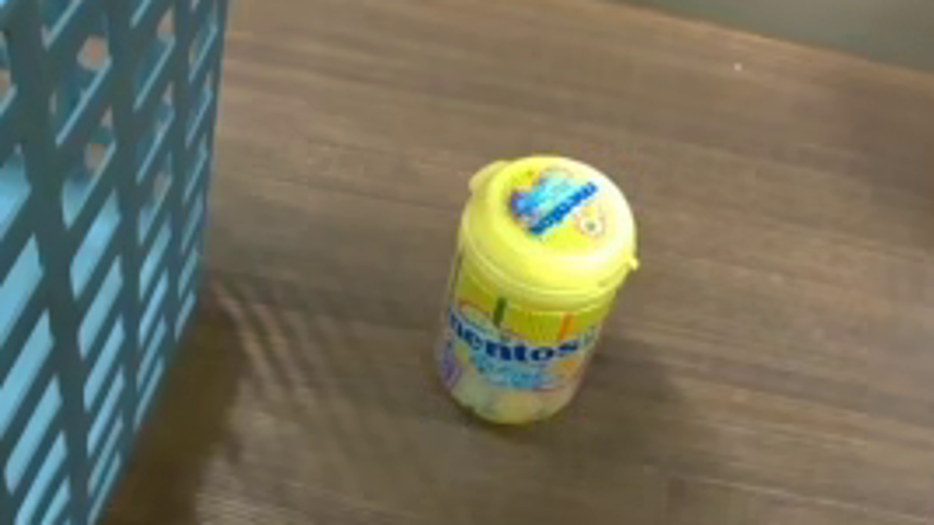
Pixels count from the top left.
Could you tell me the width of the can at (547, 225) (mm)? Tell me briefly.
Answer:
roughly 51mm
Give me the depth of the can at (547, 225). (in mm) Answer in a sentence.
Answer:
I'd say 360mm.
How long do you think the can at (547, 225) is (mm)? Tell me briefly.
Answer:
96mm.
